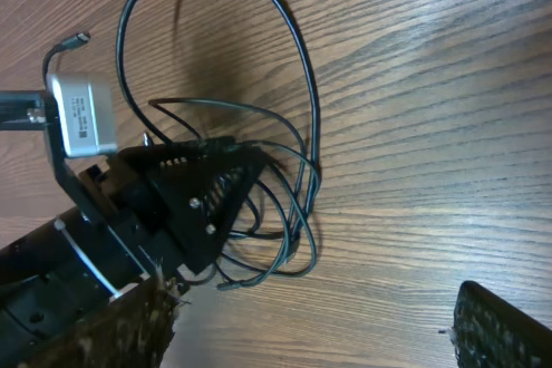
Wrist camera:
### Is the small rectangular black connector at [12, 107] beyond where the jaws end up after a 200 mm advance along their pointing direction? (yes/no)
No.

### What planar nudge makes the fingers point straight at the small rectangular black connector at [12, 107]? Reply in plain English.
I'd say 143 mm to the left and 26 mm up.

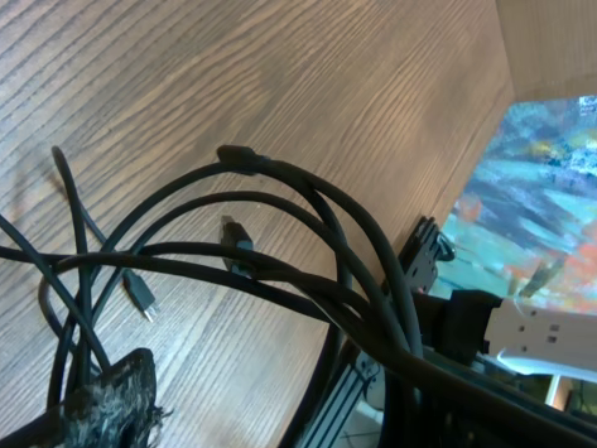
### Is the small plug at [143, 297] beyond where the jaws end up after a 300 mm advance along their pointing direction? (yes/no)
No.

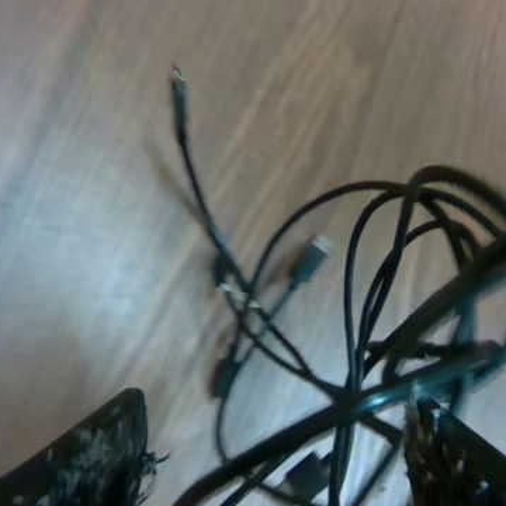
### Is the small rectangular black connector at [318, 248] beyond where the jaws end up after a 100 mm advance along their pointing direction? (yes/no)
Yes.

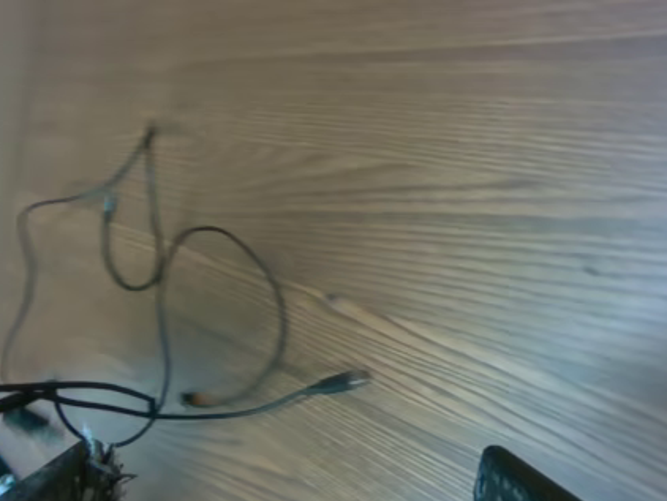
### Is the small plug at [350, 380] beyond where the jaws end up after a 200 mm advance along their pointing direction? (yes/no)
Yes.

